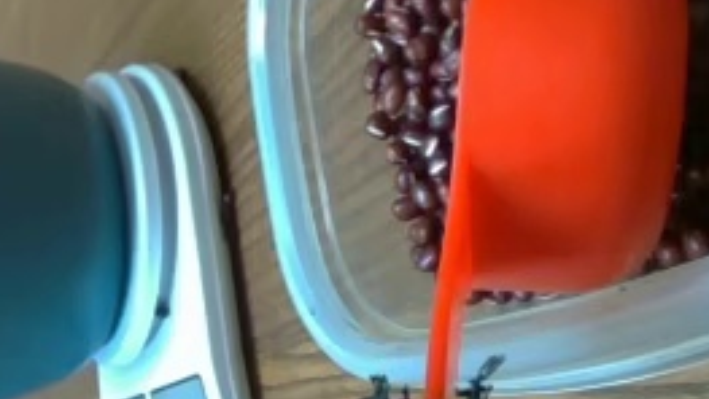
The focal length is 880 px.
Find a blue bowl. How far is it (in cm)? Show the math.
Location: (20, 181)
Endpoints: (21, 66), (21, 394)
Apparent size = 394 - 66 = 328 px
True size: about 13.9 cm
Depth = focal length * true size / apparent size = 880 * 13.9 / 328 = 37.3 cm
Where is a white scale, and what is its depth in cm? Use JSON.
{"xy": [176, 389], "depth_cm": 38.5}
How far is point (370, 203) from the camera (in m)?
0.201
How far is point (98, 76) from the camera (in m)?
0.417
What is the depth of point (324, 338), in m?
0.177
